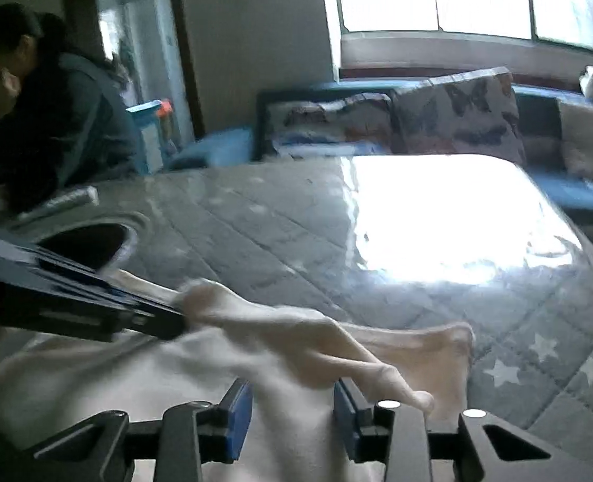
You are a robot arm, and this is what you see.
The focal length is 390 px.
Please report the distance between the lens and the spot at (311, 132). Answer: It's roughly 1.80 metres from the lens.
What's the depth of the spot at (269, 478) in this frame? Answer: Roughly 0.13 metres from the viewpoint.
Which has more distance from the camera: the spot at (480, 17) or the spot at (442, 267)? Answer: The spot at (480, 17) is the more distant one.
